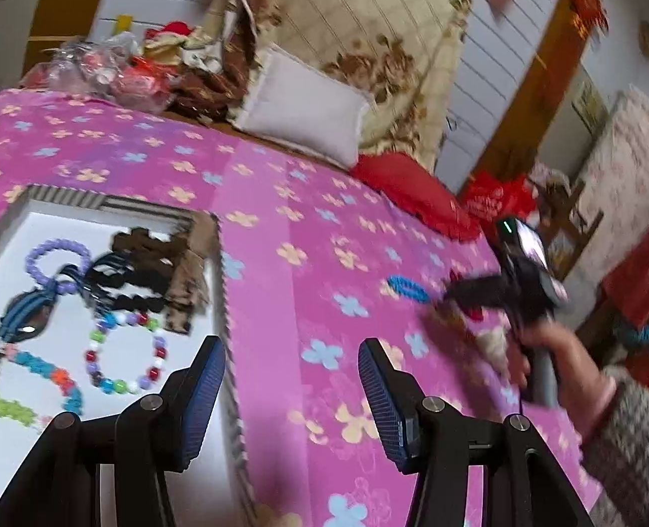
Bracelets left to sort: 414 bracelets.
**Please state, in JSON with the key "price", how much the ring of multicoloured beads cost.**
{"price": "cannot be determined from the photo"}

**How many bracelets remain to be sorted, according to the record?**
414 bracelets.

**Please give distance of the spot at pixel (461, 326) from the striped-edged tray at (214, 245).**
38.6 cm.

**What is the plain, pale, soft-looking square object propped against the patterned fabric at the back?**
It is a pillow.

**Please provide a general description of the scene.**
The photo shows a bed covered with a pink flowered spread, on which a white tray with a striped edge holds beaded bracelets and hair ties. A person's hand at the right holds a black device over the bed, near a blue coiled band. A pillow, red fabric and plastic bags lie towards the back, and two black gripper fingers are visible in the foreground.

